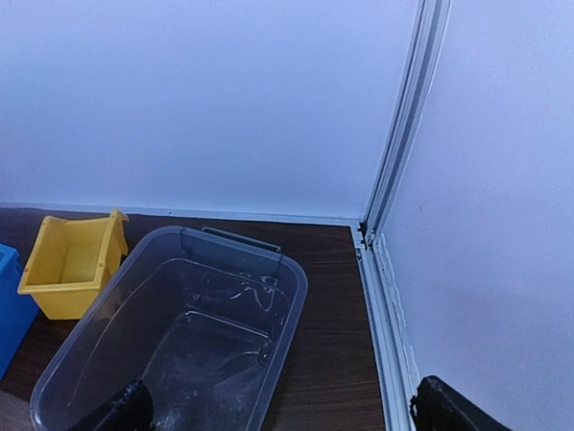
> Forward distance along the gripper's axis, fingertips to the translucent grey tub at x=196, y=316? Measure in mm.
252
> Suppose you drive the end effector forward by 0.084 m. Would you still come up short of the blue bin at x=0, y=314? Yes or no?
yes
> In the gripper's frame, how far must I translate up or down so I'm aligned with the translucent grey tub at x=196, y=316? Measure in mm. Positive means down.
172
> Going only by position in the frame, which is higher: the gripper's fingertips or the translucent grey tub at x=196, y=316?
the translucent grey tub at x=196, y=316
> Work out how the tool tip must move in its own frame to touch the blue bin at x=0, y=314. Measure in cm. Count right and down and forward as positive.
-34.3, 12.5, 15.7
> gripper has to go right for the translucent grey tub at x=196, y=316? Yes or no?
no
